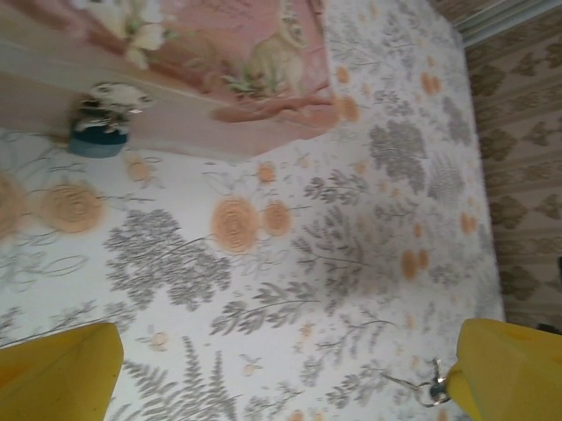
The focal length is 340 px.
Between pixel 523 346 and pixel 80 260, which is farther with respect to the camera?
pixel 80 260

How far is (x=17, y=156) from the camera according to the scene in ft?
0.553

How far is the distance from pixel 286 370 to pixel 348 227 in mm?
149

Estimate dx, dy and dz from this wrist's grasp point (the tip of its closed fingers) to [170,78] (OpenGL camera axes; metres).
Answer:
(-0.048, 0.088, -0.044)

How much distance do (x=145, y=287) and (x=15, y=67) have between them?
0.427ft

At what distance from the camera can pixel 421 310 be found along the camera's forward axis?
0.429 meters

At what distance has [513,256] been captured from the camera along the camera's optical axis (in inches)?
26.27

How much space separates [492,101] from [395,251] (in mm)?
512

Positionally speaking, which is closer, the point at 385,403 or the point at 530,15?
the point at 385,403

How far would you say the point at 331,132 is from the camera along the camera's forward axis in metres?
0.351

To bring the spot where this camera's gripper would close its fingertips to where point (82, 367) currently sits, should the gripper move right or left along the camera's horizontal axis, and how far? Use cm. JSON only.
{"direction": "left", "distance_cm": 4.8}

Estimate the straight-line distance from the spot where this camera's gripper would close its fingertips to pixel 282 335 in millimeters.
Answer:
187

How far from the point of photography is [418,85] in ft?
1.710

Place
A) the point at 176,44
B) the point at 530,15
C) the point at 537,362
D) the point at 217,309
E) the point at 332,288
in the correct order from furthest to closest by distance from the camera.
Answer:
the point at 530,15 > the point at 332,288 > the point at 217,309 > the point at 176,44 > the point at 537,362

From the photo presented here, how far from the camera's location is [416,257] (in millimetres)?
438

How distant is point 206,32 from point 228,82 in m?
0.024

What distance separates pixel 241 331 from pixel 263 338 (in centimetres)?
2.2

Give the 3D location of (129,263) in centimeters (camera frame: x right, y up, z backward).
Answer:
(-9.0, -3.1, -19.8)

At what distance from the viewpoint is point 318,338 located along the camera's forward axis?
296mm

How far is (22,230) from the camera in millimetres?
166

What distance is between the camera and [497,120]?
701mm

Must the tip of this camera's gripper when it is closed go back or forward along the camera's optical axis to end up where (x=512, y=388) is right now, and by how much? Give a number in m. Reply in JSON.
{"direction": "back", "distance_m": 0.020}

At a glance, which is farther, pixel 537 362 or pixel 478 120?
pixel 478 120

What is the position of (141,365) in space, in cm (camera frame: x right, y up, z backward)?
(-8.2, -8.9, -19.5)

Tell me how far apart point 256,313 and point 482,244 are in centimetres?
52.8

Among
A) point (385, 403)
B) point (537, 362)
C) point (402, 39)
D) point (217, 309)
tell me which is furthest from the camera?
point (402, 39)

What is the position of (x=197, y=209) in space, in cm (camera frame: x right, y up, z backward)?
(-5.9, 0.1, -23.4)
